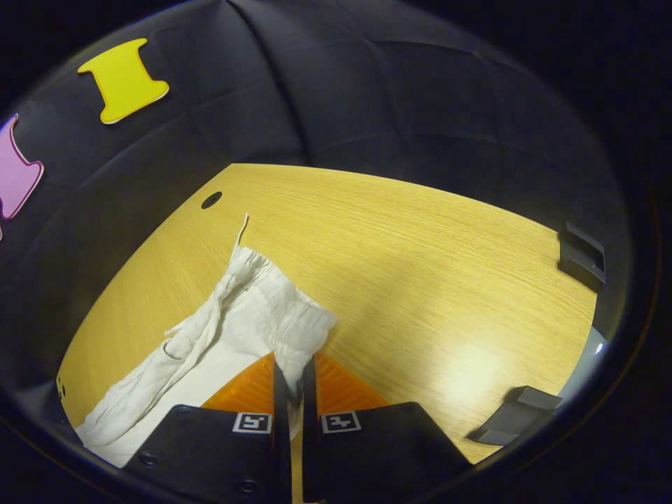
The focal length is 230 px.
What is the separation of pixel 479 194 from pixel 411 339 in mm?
456

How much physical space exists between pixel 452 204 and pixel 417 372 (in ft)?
0.639

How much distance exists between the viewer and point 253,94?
1.403 feet

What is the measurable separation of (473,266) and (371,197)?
14.9cm

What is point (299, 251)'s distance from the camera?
23.1 centimetres

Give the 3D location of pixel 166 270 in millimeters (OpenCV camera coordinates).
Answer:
(-266, 33, 280)

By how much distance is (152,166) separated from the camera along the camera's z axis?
1.087 feet

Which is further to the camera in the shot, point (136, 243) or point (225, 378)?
point (136, 243)

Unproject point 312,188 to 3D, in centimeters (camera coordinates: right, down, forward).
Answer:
(-3.1, -10.4, 31.3)

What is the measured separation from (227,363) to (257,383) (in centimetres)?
8.8

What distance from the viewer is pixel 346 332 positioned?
159 mm

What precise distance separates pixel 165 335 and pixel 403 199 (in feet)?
1.102

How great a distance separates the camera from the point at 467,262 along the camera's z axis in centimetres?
17.5

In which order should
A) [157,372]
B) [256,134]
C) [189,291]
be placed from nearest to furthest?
[157,372]
[189,291]
[256,134]

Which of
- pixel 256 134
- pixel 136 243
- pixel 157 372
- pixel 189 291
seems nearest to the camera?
pixel 157 372

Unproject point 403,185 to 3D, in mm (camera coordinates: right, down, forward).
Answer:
(88, -94, 266)

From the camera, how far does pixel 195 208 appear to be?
0.398 metres

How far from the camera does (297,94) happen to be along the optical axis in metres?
0.450

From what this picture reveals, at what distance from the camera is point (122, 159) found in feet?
0.838

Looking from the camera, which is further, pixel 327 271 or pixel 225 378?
pixel 327 271

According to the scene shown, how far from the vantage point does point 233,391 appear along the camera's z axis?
0.260 ft

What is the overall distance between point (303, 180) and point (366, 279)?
226 mm
